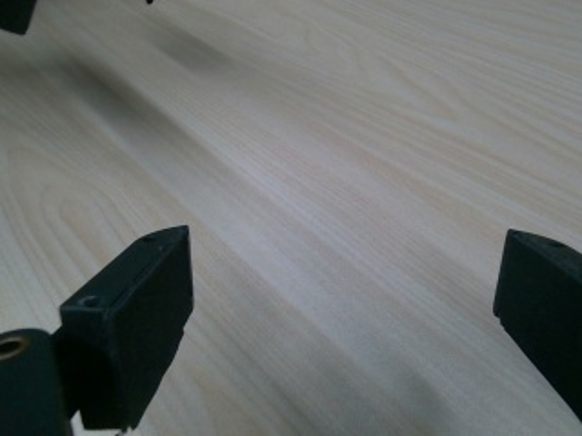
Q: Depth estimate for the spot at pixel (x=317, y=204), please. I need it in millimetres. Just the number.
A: 169
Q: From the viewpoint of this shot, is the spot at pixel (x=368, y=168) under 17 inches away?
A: yes
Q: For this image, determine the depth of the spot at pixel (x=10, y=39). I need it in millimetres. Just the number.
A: 267
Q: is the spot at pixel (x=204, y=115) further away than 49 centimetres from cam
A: no
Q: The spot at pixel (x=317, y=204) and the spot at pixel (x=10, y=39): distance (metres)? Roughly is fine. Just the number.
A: 0.25
